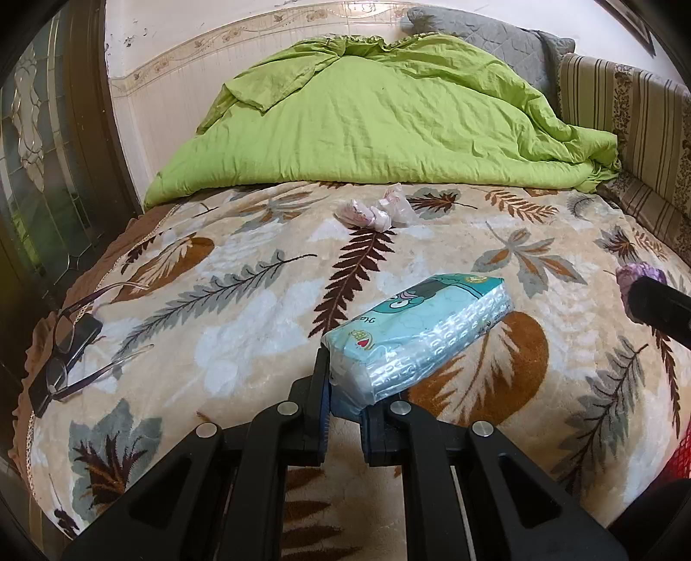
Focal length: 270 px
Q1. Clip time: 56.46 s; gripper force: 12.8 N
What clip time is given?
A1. 56.46 s

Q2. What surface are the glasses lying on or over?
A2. They are on a bed-like surface covered with a soft, patterned blanket.

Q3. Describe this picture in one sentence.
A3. A black two-fingered gripper holds a teal plastic-wrapped pack above a leaf-patterned blanket, with glasses to the left and a bright green quilt behind.

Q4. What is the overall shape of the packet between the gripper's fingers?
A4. A rounded rectangular block

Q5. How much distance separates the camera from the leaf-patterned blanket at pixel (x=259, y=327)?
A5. About 21.0 cm.

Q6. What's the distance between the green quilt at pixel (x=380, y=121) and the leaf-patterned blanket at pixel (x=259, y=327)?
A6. About 49.4 cm.

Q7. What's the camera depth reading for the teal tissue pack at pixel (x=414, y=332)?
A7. About 8.7 cm.

